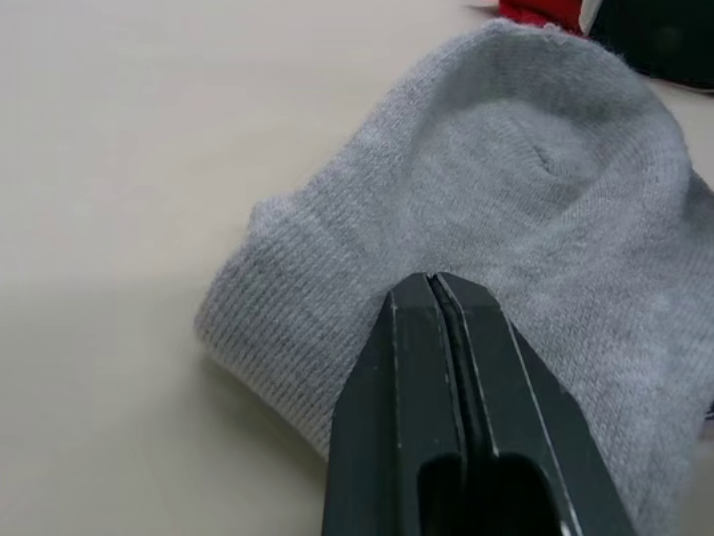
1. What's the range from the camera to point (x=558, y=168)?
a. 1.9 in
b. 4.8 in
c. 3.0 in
b. 4.8 in
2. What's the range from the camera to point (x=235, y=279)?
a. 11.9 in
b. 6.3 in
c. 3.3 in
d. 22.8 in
c. 3.3 in
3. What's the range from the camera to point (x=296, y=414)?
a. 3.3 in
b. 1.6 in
a. 3.3 in
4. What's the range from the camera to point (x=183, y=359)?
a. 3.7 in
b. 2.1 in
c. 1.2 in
a. 3.7 in
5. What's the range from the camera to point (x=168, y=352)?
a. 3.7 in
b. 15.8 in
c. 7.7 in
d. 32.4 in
a. 3.7 in
